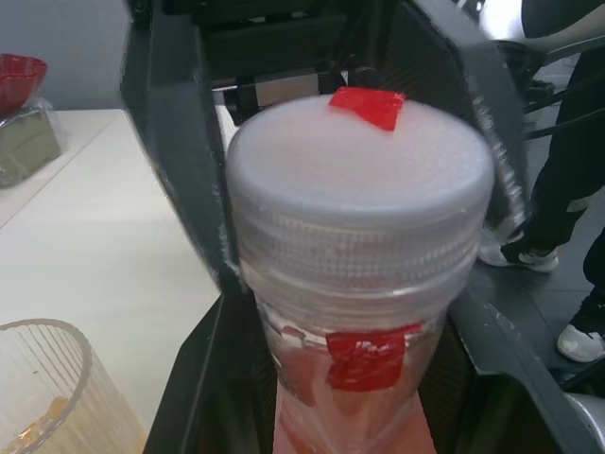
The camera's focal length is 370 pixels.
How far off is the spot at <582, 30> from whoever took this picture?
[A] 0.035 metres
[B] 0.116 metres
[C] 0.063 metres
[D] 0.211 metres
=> D
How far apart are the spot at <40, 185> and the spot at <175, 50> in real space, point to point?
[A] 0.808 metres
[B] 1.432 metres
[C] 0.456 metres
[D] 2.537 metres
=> C
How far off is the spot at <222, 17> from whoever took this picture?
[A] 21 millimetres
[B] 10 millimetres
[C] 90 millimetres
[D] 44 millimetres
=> C
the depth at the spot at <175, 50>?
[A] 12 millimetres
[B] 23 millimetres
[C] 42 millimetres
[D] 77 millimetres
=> D
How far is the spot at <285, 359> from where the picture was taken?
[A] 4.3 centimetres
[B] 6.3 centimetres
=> B
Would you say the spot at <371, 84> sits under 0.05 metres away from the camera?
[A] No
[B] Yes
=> A
